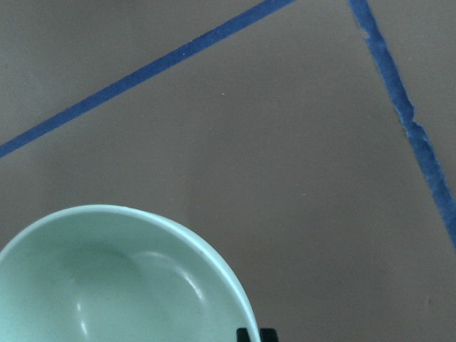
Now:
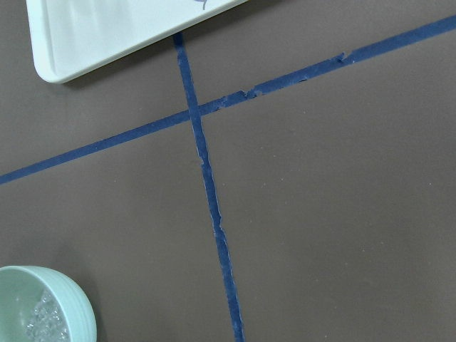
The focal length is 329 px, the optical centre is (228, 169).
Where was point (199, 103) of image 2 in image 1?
out of view
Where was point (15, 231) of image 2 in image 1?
[69, 201]
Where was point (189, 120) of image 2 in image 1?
out of view
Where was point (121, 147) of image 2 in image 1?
[224, 45]
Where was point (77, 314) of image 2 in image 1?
[225, 284]
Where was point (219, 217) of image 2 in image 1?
[411, 108]
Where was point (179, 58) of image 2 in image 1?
out of view
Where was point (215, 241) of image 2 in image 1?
[409, 143]
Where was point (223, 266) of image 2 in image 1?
[429, 177]
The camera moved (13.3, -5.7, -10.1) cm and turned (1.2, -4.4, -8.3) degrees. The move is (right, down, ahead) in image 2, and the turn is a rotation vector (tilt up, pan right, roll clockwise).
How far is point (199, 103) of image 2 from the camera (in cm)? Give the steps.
Same point in image 1: out of view, so can't triangulate
Depth by eye ≈ 29.9 cm
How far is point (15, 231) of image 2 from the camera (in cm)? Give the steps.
Same point in image 1: (69, 201)
Lens distortion: small
With the camera's turn undone = (69, 201) rotated by (-1.2, 4.4, 8.3) degrees = (96, 186)
Parallax in x = 96 - 15 = 81 px
Pixels from centre = 96 - 228 = -132 px
Depth = (focal length * move right - pixels from centre * move ahead) / parallax = (329 * 13.3 - (-132) * (-10.1)) / 81 = (4375.7 - 1333.2) / 81 = 3042.5 / 81 = 37.6 cm
